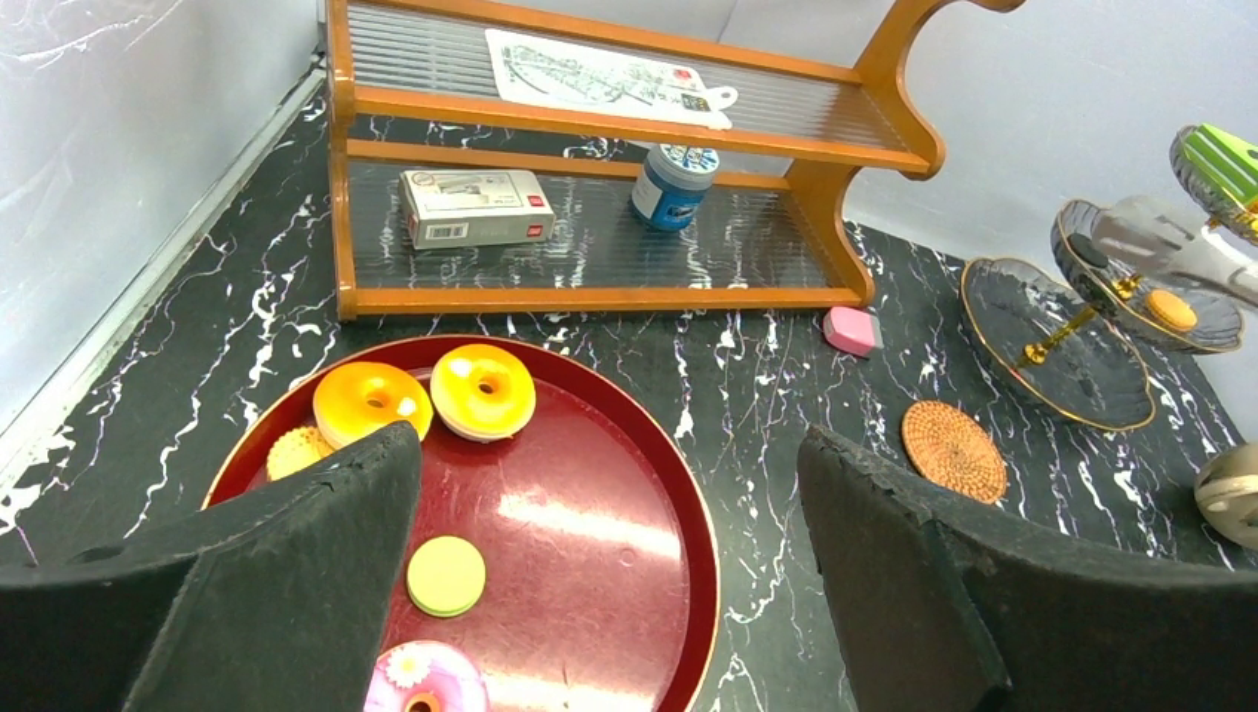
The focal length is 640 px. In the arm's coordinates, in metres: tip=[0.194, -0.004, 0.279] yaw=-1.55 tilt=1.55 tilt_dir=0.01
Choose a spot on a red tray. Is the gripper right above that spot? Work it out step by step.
Red tray: at (623, 490)
Going straight down, the gripper lands at: (464, 668)
Gap right in the picture ≈ 0.096 m
Gap up in the picture ≈ 0.129 m
Picture right, in the arm's axes = (cos(yaw), sin(yaw)) = (cos(-1.55), sin(-1.55)) = (0.021, -1.000)
Picture up, in the arm's axes = (-sin(yaw), cos(yaw)) = (1.000, 0.021)
Move = gap right × picture right + gap up × picture up = 0.096 × (0.021, -1.000) + 0.129 × (1.000, 0.021) = (0.131, -0.093) m
New position = tip + move = (0.194, -0.004) + (0.131, -0.093) = (0.325, -0.097) m
Distance to move = √(0.131² + (-0.093)²) = 0.161 m
Lined up (within 0.02 m)? 0.161 ≥ 0.02, so no
